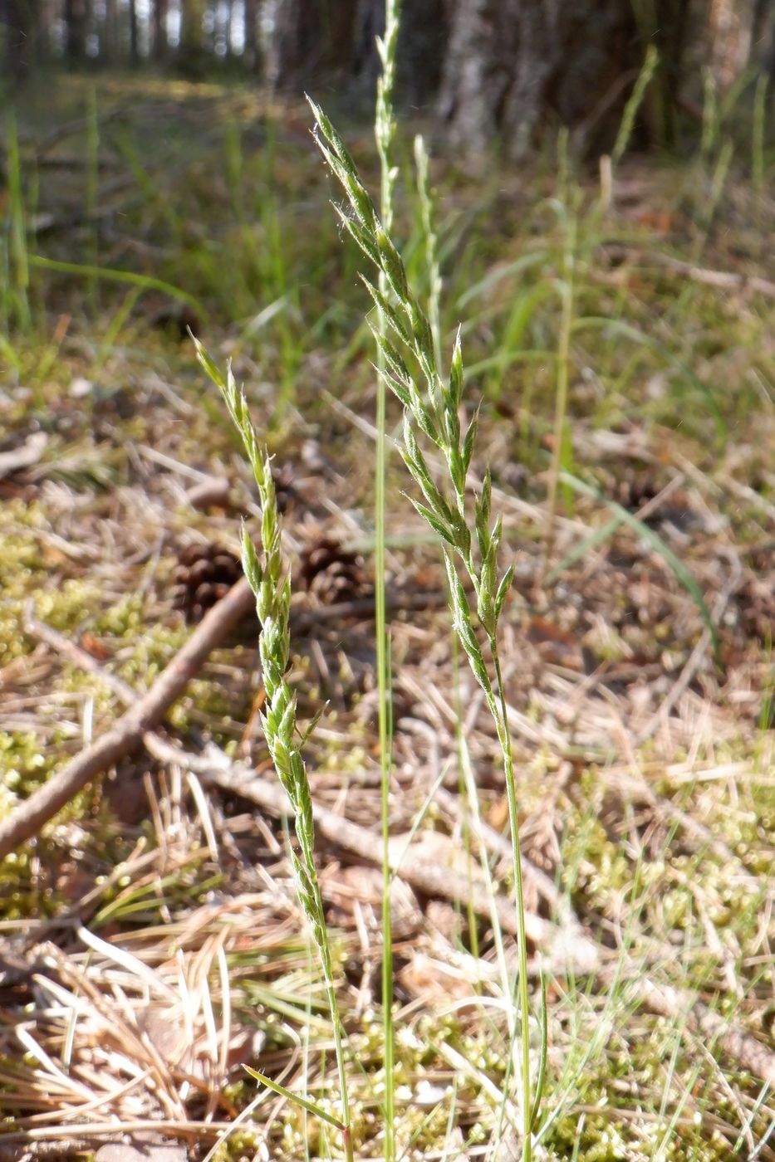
Give the 3D distance separating the slender grass stem seen at <562, 374> and the small pine cone seen at <203, 578>. (in meters) Return JSON.
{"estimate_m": 0.189}

For a 0.02m opening, is the small pine cone seen at <203, 578> narrow enough? Return JSON.
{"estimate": false}

